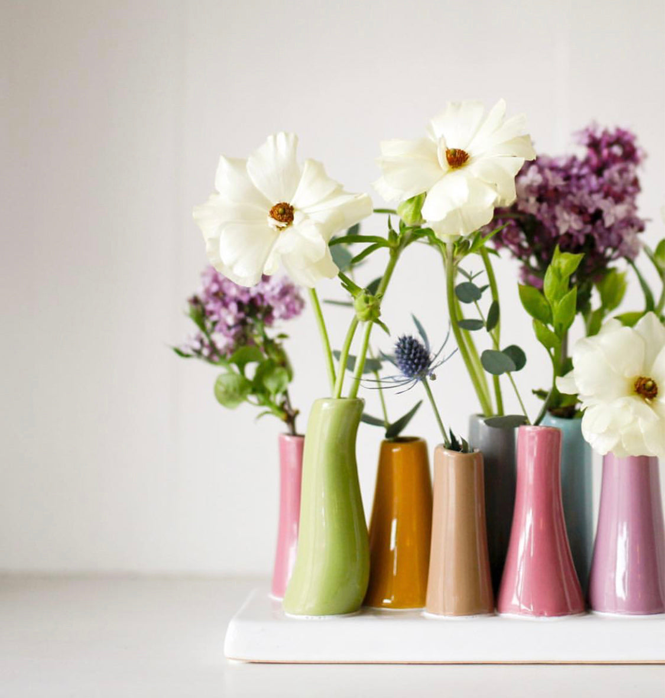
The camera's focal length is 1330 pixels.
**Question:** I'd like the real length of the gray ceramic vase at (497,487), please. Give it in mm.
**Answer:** 91 millimeters

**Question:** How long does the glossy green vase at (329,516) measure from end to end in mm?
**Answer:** 107 millimeters

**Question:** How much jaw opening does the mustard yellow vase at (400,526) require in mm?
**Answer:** 31 millimeters

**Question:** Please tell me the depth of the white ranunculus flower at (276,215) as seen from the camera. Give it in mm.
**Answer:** 635 millimeters

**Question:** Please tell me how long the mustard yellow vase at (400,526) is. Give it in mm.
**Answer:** 88 millimeters

